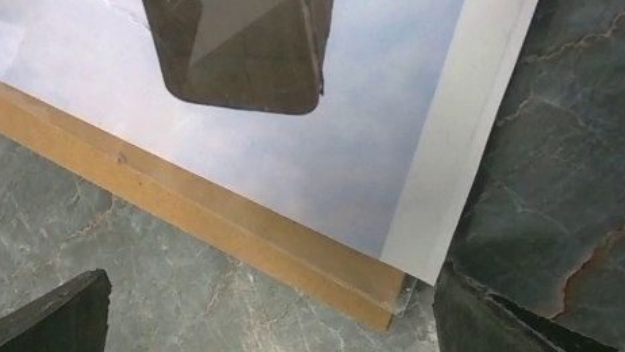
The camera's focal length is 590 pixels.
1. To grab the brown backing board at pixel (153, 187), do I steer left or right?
left
